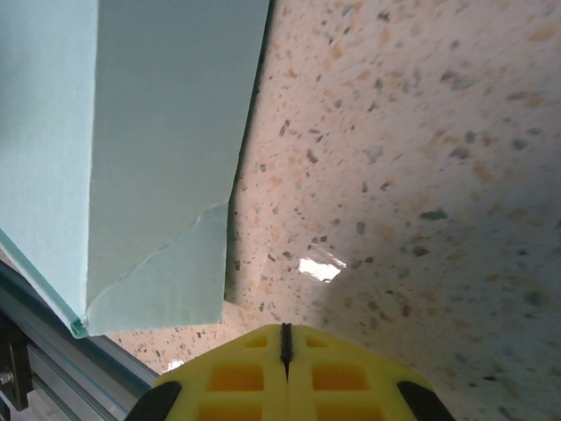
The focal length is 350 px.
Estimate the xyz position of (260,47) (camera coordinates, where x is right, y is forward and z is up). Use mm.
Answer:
(-6, 95, 44)

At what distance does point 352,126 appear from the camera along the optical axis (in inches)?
3.34

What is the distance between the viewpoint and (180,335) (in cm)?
14.2

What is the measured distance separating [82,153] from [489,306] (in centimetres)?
9.8

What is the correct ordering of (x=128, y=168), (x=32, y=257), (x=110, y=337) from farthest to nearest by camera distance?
(x=110, y=337) > (x=32, y=257) > (x=128, y=168)

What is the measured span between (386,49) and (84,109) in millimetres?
69

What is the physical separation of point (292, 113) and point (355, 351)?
61 millimetres

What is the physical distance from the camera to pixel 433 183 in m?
0.076

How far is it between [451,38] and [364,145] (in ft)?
0.091

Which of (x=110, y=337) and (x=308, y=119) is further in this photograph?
(x=110, y=337)

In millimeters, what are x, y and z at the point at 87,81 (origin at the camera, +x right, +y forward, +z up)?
(-42, 75, 28)

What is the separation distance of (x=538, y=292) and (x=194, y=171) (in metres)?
0.085

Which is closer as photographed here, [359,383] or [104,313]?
[359,383]

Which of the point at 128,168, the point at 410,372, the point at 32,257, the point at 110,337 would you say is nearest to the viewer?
the point at 410,372

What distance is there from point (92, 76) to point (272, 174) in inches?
1.97

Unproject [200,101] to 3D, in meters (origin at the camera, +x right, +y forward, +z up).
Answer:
(-0.021, 0.090, 0.028)

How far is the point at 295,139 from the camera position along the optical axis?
0.095m

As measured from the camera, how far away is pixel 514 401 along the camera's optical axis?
73 millimetres

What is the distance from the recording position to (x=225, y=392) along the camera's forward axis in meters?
0.058

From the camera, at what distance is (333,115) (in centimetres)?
8.7

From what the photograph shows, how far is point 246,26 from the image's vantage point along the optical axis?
0.090 m

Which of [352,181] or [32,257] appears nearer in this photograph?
[352,181]

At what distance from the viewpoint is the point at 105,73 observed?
0.074 metres
